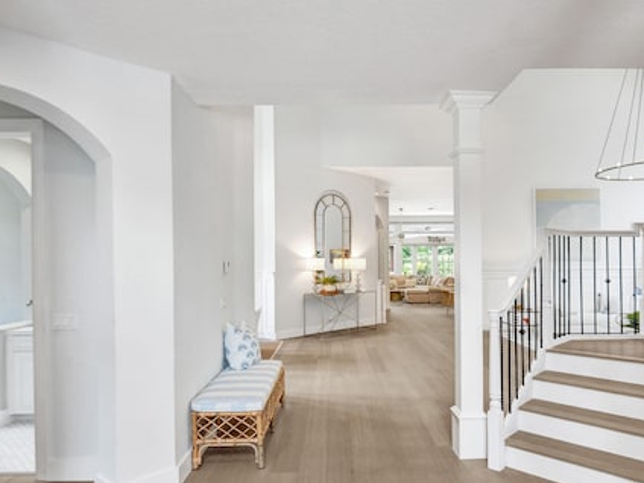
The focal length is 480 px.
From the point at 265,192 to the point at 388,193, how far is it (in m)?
3.78

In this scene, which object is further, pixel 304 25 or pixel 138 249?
pixel 138 249

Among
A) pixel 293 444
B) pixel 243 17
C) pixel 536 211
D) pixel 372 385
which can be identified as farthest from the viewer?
pixel 536 211

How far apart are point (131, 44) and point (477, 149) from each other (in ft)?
7.50

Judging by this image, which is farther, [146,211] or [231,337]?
[231,337]

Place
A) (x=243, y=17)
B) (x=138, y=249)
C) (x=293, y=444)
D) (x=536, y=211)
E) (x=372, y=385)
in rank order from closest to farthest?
(x=243, y=17), (x=138, y=249), (x=293, y=444), (x=372, y=385), (x=536, y=211)

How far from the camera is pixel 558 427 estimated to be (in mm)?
3109

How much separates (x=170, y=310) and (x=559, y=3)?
262 cm

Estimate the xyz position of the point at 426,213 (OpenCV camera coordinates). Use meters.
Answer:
(3.32, -0.89, 15.01)

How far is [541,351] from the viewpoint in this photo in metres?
3.64

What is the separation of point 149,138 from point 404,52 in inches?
61.7

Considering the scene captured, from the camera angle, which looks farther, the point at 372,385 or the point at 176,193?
the point at 372,385

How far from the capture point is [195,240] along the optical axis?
341 centimetres

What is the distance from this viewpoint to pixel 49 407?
308cm

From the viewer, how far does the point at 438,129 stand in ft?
27.6

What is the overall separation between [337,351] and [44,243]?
4.68m

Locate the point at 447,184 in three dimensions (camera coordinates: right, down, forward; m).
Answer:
(2.65, -1.20, 9.92)

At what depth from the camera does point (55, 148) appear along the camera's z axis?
3.12 meters

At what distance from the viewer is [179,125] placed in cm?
312

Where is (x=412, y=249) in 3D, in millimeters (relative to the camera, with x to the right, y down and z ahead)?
(3717, 345, 19326)

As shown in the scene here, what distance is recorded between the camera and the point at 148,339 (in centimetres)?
286

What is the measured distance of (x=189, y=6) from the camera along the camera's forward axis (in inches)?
86.7

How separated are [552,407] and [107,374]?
291 centimetres
